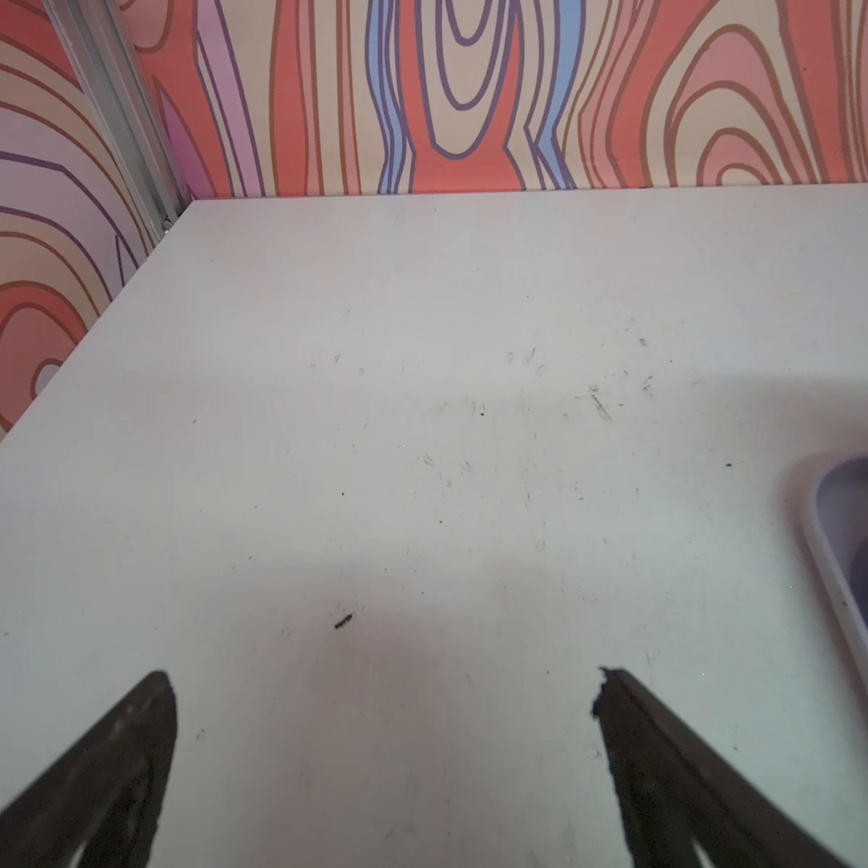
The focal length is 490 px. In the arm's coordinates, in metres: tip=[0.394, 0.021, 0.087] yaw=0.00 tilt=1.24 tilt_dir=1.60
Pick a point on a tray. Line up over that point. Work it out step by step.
Tray: at (867, 496)
Going straight down, the gripper lands at: (402, 788)
Error right in the picture ≈ 0.182 m
Error up in the picture ≈ 0.081 m
Picture right, in the arm's axes = (cos(yaw), sin(yaw)) = (cos(0.00), sin(0.00)) = (1.000, 0.000)
Picture up, in the arm's axes = (-sin(yaw), cos(yaw)) = (0.000, 1.000)
Move = error right × picture right + error up × picture up = 0.182 × (1.000, 0.000) + 0.081 × (0.000, 1.000) = (0.182, 0.081) m
New position = tip + move = (0.394, 0.021) + (0.182, 0.081) = (0.576, 0.102) m
Length of the move = √(0.182² + 0.081²) = 0.199 m
Lined up before moving (within 0.02 m)? 0.199 ≥ 0.02, so no
